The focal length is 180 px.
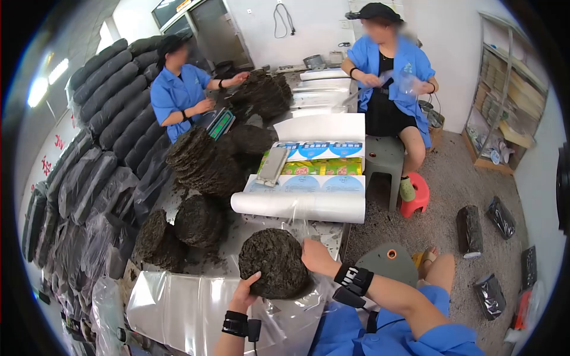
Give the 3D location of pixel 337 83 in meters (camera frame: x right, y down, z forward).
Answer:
(0.325, -0.783, 1.164)

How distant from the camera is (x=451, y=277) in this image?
14.80 inches

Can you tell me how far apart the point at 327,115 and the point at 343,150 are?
0.18 m

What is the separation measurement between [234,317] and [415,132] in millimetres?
1111

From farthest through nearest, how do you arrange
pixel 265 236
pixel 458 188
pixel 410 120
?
pixel 458 188, pixel 410 120, pixel 265 236

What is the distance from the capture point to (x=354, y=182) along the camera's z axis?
632 mm

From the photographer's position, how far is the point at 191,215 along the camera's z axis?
0.62 metres

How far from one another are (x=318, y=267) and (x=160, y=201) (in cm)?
107.7

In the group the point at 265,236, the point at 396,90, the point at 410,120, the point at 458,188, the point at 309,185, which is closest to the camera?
the point at 265,236

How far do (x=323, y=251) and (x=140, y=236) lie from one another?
0.72 metres

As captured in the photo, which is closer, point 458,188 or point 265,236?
point 265,236

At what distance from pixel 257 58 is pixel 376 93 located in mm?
1395

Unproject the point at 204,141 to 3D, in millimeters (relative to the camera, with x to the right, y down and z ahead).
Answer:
(-316, -170, 581)

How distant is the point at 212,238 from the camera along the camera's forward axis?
63.5cm

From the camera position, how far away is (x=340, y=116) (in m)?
0.74

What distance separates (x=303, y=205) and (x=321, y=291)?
0.910 feet

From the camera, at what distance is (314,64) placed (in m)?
1.37

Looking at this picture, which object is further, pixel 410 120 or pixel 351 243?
pixel 351 243

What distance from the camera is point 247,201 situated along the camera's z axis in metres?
0.63

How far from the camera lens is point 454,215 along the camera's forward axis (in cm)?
102.3

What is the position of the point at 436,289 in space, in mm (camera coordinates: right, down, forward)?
(464, 326, 382)

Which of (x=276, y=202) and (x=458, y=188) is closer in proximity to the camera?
(x=276, y=202)

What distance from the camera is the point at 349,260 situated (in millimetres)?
1136
